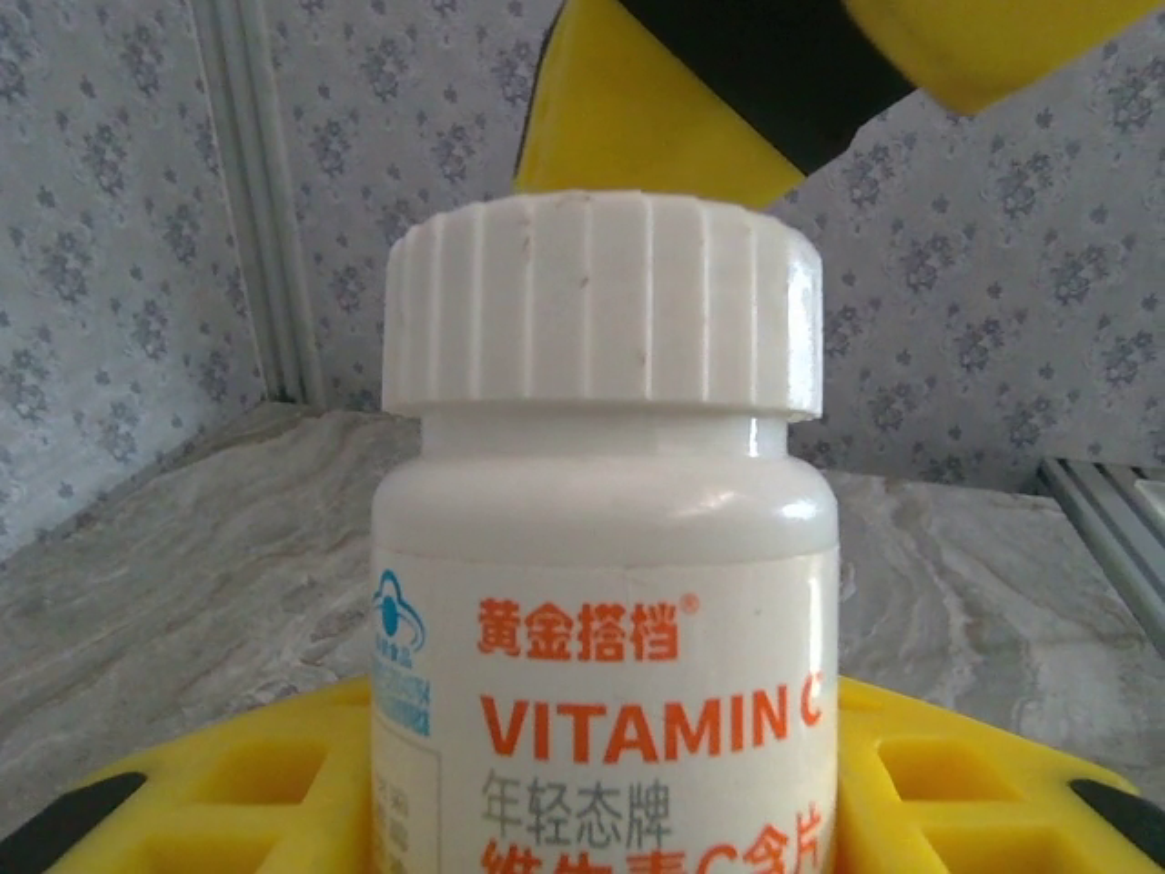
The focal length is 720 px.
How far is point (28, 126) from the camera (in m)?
0.460
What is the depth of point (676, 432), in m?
0.052
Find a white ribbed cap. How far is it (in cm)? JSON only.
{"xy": [572, 295], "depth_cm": 5.0}
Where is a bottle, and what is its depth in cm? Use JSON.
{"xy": [605, 541], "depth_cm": 4.8}
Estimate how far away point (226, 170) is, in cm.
63.4
